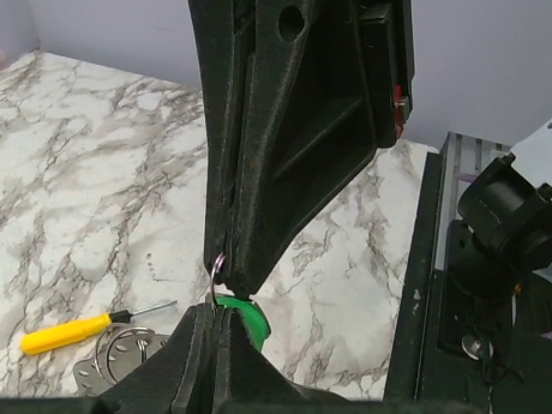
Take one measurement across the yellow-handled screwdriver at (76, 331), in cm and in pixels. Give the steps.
True size ≈ 14.7 cm
Edge pixels: (22, 347), (176, 303)
Apparent size = √((176 − 22)² + (347 − 303)²) = 160 px
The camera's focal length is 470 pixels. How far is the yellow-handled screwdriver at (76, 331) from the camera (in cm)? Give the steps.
Distance from the camera = focal length × true size / apparent size = 470 × 14.7 / 160 = 43.2 cm
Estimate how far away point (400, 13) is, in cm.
15.4
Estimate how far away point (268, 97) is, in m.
0.140
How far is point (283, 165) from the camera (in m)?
0.154
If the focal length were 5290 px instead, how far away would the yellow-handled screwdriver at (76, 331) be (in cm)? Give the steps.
Distance from the camera = focal length × true size / apparent size = 5290 × 14.7 / 160 = 486.0 cm
